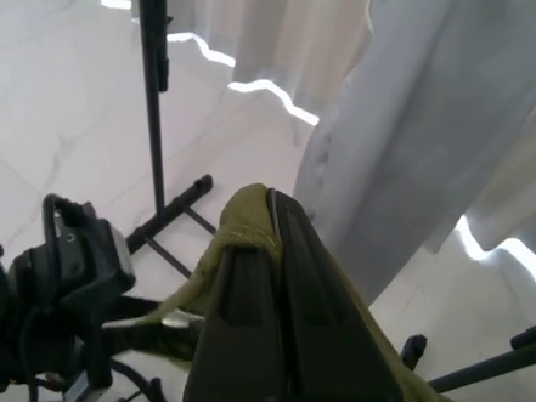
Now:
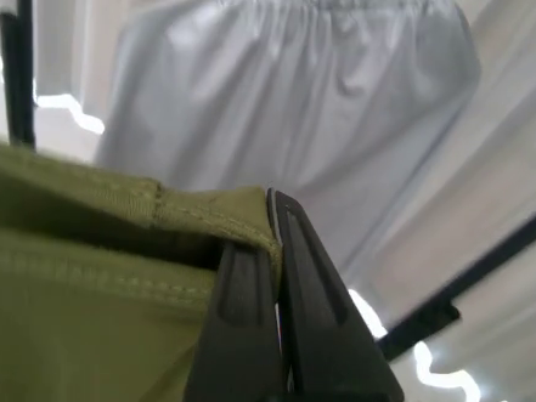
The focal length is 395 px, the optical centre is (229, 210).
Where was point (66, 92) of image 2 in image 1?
[188, 30]
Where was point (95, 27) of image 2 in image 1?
out of view
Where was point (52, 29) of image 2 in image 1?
out of view
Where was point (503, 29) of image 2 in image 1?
out of view
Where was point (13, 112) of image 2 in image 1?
[151, 33]
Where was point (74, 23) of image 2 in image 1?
out of view
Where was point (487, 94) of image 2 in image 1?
out of view
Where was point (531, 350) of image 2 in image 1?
out of view
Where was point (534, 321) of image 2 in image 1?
out of view
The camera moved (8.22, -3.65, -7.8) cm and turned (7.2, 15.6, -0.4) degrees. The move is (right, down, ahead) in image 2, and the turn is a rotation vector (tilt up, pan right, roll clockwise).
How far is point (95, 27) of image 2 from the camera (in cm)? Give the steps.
Same point in image 1: out of view, so can't triangulate
Depth ≈ 131.3 cm
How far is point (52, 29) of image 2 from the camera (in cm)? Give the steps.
Same point in image 1: out of view, so can't triangulate
Depth ≈ 139.5 cm
